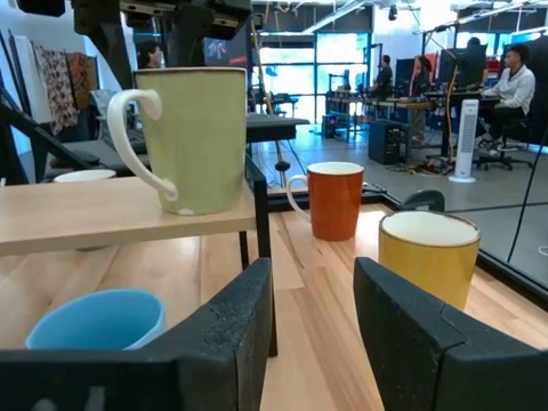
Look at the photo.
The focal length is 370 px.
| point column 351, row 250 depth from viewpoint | 589 millimeters |
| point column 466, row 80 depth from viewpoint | 3686 millimeters |
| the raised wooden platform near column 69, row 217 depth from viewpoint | 331 millimeters |
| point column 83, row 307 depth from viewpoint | 285 millimeters |
